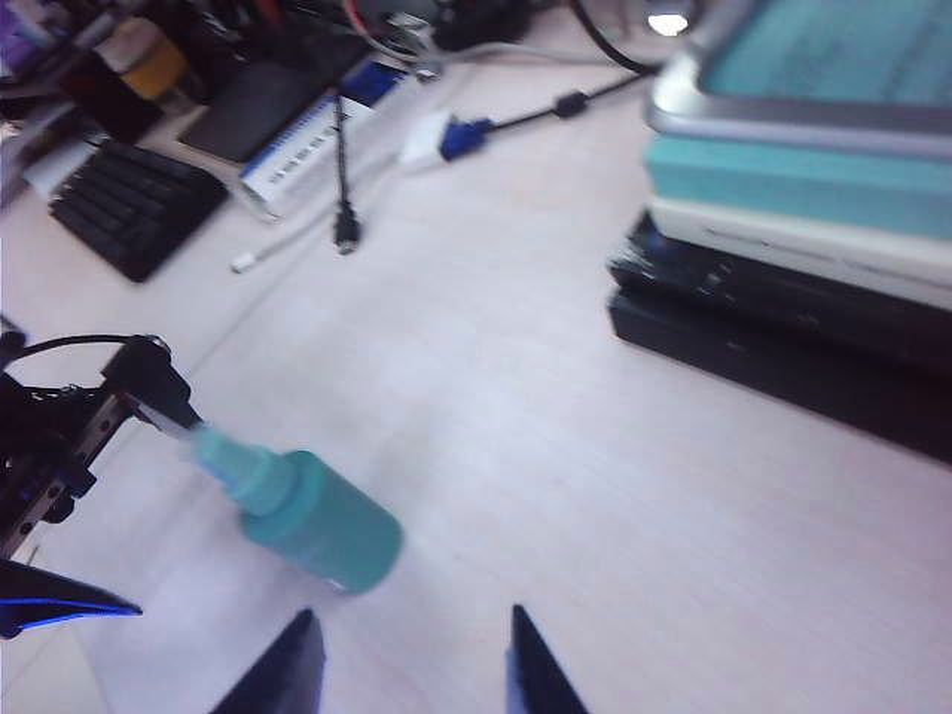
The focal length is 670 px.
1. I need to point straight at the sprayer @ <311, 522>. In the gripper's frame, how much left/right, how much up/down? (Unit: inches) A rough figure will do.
left: 3, down: 5
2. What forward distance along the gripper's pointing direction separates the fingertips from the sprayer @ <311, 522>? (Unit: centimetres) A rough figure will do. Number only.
15
